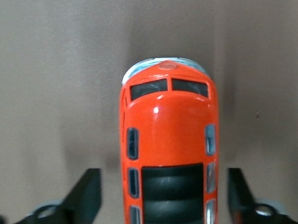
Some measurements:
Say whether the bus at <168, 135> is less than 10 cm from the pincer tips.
Yes.

